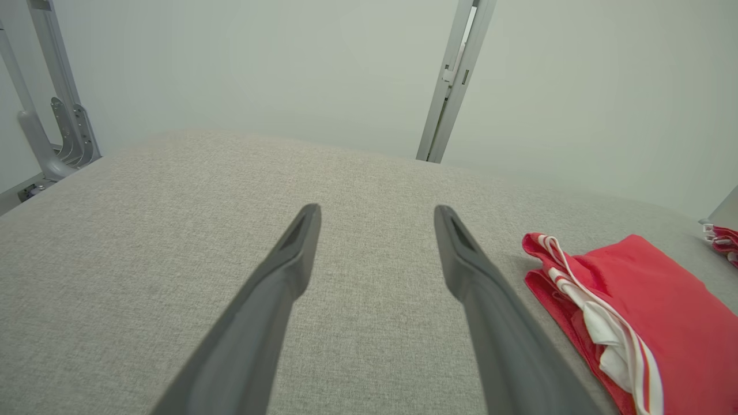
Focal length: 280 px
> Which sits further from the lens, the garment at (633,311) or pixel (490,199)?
pixel (490,199)
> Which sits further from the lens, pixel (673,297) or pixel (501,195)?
pixel (501,195)
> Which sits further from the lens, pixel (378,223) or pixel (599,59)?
pixel (599,59)
